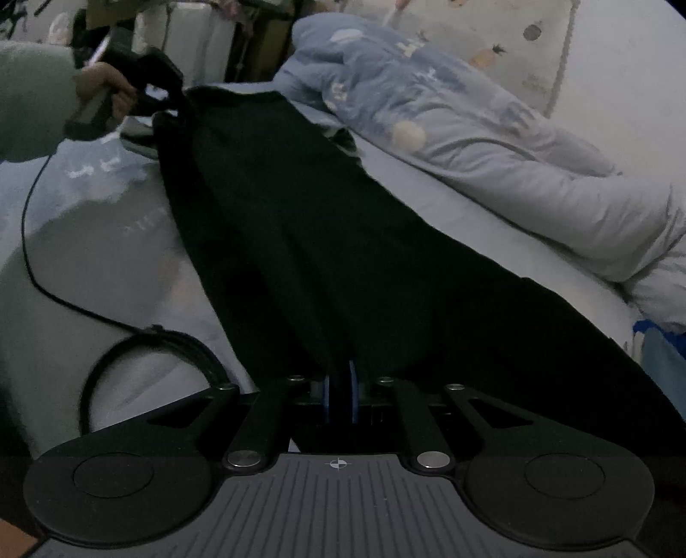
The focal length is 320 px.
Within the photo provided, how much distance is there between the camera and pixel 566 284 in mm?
507

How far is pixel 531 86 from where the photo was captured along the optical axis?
0.837m

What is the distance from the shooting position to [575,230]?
537 mm

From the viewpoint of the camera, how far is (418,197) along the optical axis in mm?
531

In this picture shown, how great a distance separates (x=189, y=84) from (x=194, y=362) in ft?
3.978

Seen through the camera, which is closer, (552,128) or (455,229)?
(455,229)

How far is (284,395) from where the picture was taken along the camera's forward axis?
3.38 inches

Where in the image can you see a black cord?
(142, 339)

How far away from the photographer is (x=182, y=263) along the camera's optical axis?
27.1 centimetres

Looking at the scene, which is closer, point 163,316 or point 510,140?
point 163,316

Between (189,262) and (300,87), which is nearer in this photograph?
(189,262)

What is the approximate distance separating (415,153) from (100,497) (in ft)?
2.313

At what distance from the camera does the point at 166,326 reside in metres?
0.226

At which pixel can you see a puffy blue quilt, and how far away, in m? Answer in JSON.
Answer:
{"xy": [472, 142], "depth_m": 0.586}

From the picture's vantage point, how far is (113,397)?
6.84 inches

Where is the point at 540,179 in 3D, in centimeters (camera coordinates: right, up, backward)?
(41.0, 22.4, -53.7)

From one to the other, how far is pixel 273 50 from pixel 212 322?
55.33 inches

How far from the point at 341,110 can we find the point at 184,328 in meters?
0.671

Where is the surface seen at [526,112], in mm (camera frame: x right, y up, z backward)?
(508, 477, -665)
